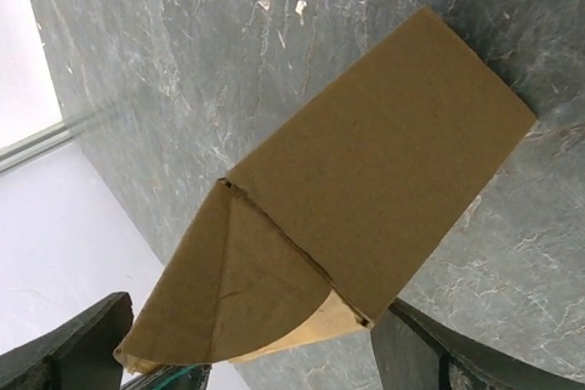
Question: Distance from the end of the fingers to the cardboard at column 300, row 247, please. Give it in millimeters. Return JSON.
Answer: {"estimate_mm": 42}

